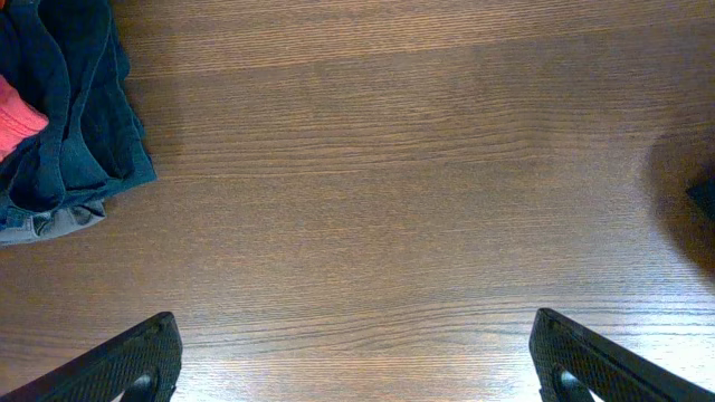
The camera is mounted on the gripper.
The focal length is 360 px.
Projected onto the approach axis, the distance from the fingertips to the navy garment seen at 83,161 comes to 20.7 cm.
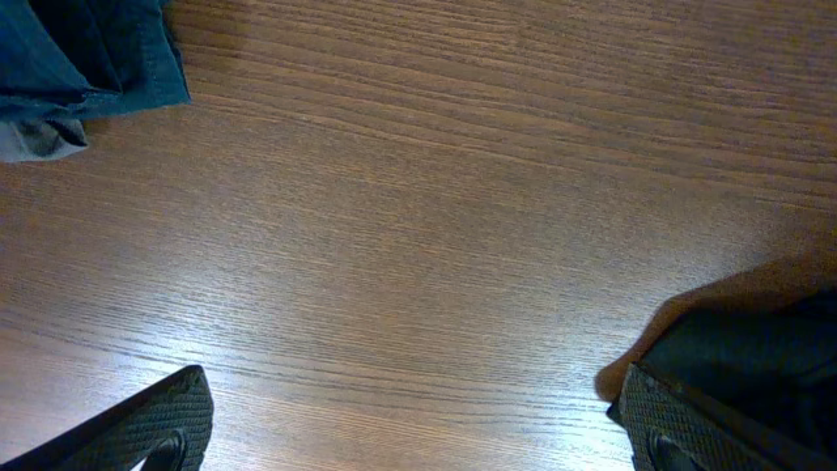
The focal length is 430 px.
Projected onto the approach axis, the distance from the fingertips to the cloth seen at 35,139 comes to 13.7 cm.
